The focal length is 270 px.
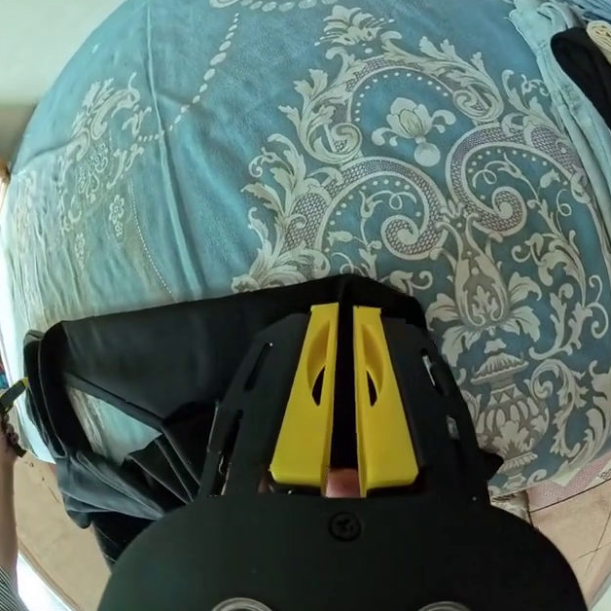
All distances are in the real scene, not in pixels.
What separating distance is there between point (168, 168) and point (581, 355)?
1.470 feet

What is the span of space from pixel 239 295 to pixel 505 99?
0.290 m

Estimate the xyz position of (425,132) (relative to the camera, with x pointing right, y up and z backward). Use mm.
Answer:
(90, 139, -178)

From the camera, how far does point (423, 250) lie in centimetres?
19.2

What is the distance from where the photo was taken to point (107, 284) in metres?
0.332

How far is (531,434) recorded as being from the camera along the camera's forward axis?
165 millimetres

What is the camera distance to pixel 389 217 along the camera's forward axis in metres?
0.199

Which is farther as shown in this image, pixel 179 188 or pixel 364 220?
pixel 179 188

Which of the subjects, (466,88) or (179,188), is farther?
(179,188)

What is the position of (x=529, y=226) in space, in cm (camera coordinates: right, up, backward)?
(17.0, 6.4, -15.9)

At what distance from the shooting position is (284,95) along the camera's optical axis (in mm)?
216

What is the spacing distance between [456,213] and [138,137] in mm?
386

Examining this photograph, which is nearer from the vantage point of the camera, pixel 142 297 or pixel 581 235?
pixel 581 235

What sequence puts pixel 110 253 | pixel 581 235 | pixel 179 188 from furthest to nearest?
pixel 110 253, pixel 179 188, pixel 581 235

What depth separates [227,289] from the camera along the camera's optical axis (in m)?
0.256

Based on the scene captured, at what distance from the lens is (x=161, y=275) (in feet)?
0.944

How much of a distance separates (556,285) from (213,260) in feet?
0.997

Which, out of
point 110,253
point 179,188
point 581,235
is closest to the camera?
point 581,235

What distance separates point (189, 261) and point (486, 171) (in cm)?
28.4

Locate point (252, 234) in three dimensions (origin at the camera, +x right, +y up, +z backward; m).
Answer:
(-0.049, 0.063, -0.240)

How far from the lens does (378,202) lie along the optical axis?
0.200m

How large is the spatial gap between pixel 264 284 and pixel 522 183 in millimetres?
233

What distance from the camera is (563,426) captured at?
15.3 centimetres
